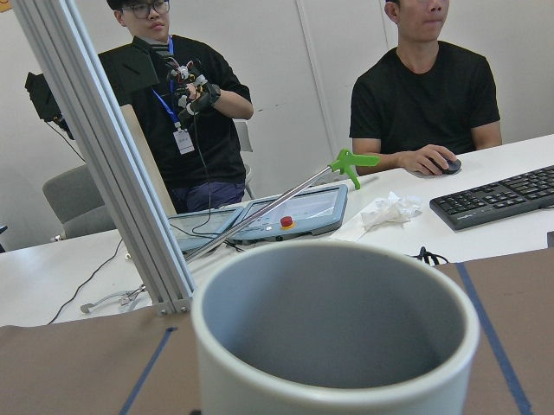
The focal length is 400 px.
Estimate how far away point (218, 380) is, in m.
0.10
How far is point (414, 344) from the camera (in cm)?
14.3
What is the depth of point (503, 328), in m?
0.41
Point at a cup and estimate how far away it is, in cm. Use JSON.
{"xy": [312, 328], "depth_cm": 15.9}
